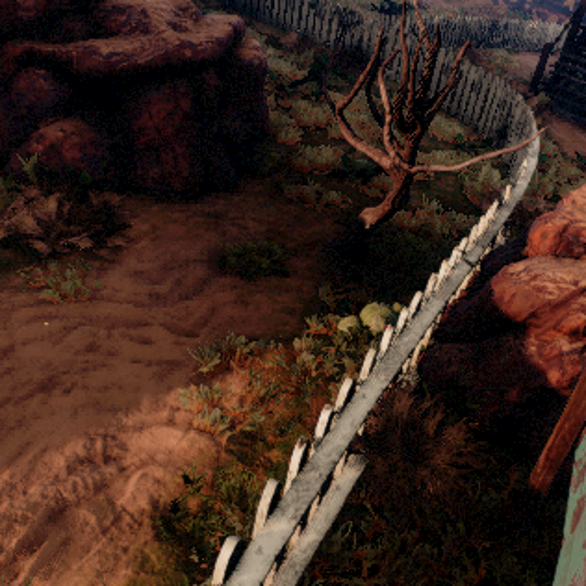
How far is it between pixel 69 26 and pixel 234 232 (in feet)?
8.35

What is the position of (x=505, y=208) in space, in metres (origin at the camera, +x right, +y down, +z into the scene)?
(2.06, -0.81, 5.43)

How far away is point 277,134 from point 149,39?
264 centimetres

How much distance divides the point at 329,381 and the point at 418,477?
45.6 inches

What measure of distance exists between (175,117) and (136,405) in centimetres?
328

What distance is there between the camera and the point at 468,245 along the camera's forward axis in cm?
461

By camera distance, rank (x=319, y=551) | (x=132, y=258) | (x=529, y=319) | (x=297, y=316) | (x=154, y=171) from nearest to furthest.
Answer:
(x=319, y=551) < (x=529, y=319) < (x=297, y=316) < (x=132, y=258) < (x=154, y=171)

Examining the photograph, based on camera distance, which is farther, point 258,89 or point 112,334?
point 258,89

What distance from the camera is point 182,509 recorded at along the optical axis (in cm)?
340

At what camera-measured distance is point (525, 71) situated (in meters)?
16.7

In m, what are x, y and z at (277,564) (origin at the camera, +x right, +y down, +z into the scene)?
(-0.05, 1.31, 2.93)

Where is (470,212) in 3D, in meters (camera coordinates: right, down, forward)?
(2.32, -1.05, 7.39)

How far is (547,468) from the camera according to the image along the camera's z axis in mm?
3022

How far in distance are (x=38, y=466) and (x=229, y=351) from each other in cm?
136

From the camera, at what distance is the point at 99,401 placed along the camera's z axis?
4043mm

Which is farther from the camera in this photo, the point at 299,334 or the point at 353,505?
the point at 299,334

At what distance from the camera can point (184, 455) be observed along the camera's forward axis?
3759mm

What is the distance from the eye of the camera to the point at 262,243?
5.70m

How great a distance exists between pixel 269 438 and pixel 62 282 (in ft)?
6.90

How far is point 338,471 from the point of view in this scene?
11.6 feet

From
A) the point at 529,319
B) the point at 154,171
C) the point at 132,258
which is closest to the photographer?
the point at 529,319

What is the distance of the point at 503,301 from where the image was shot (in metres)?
4.06
